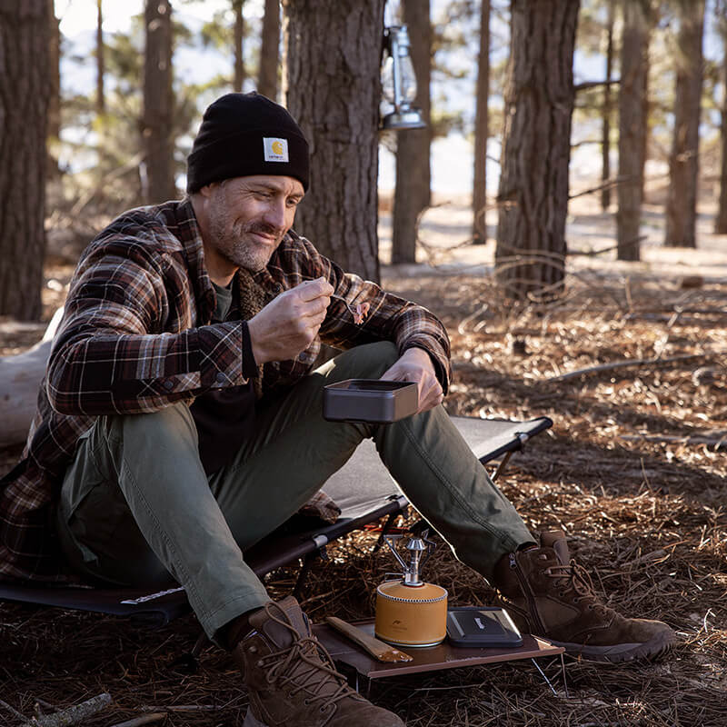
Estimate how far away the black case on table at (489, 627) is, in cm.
195.7
